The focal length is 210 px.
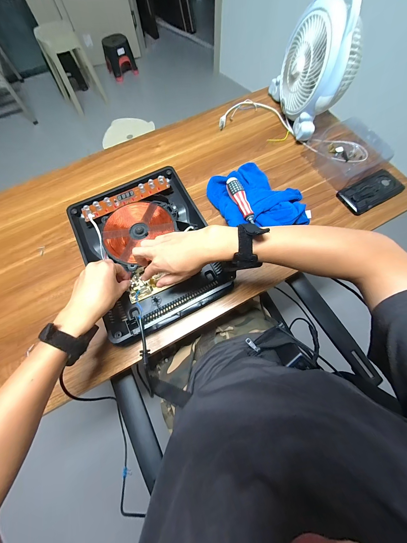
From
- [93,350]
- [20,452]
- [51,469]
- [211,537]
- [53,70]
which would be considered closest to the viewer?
[211,537]

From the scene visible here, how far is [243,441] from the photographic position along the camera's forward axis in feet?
0.903

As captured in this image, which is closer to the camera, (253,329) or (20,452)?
(20,452)

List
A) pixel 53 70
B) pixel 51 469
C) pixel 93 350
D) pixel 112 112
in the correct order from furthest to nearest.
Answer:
1. pixel 112 112
2. pixel 53 70
3. pixel 51 469
4. pixel 93 350

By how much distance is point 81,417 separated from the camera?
1.957 feet

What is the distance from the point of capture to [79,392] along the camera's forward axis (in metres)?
0.396

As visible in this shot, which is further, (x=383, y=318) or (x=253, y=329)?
(x=253, y=329)

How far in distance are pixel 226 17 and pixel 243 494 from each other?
288.6cm

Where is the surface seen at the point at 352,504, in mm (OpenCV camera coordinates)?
(123, 193, 171)

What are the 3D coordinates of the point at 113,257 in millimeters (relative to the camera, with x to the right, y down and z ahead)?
(-185, -28, 424)

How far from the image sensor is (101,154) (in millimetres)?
622

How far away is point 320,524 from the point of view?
0.171 m

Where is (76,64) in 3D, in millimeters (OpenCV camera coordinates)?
(-1108, -1803, 1798)

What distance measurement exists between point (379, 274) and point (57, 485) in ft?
2.528

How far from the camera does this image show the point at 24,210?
1.841 ft

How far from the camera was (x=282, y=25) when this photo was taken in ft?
4.911

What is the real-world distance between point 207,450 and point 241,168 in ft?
2.043

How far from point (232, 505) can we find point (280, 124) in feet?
2.801

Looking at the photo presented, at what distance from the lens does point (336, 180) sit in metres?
0.554

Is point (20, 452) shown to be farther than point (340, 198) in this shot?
No

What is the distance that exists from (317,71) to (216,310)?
0.644m

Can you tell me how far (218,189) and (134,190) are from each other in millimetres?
213

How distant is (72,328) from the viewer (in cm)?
29.1
